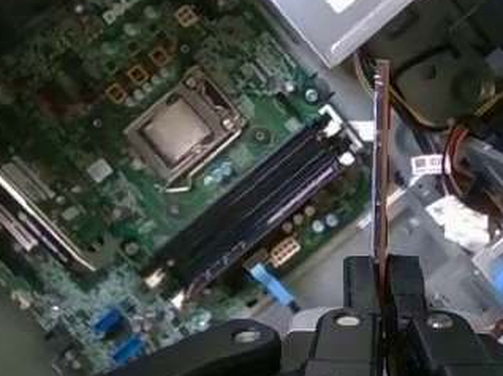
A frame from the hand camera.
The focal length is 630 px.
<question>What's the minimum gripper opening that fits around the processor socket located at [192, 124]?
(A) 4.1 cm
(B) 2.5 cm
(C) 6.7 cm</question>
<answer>(C)</answer>
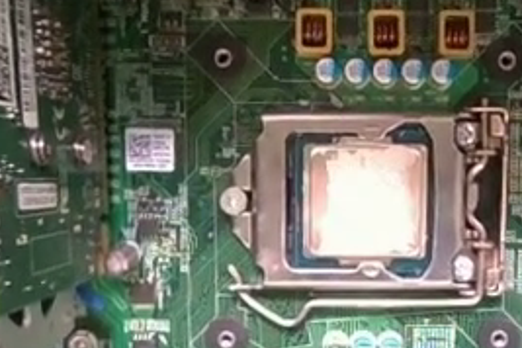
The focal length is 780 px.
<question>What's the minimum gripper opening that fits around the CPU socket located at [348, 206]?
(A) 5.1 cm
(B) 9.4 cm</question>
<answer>(A)</answer>
